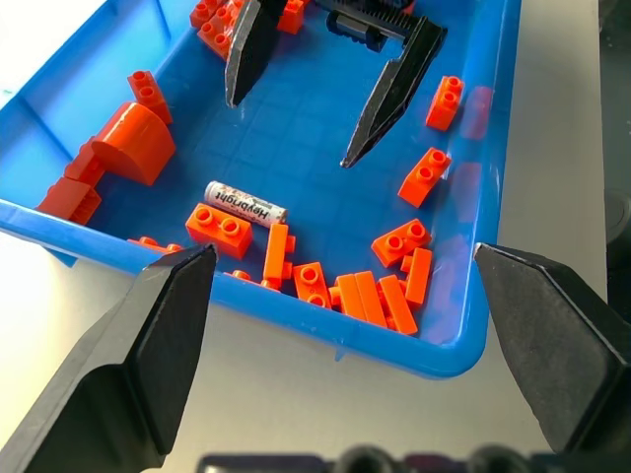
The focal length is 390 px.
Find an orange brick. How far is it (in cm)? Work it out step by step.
Position in the image: (209, 226)
Endpoints: (190, 218), (250, 243)
Size in pixels = √((250 − 190)² + (243 − 218)²) = 65 px
Physical size ≈ 3.3 cm
Depth = focal length × physical size / size in pixels = 390 × 3.3 / 65 = 19.8 cm
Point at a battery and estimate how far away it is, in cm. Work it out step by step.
Position in the image: (222, 196)
Endpoints: (206, 189), (284, 222)
Size in pixels = √((284 − 206)² + (222 − 189)²) = 85 px
Physical size ≈ 4.6 cm
Depth = focal length × physical size / size in pixels = 390 × 4.6 / 85 = 21.1 cm
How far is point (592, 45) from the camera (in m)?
0.327
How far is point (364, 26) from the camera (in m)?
0.190
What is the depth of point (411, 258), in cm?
20.6
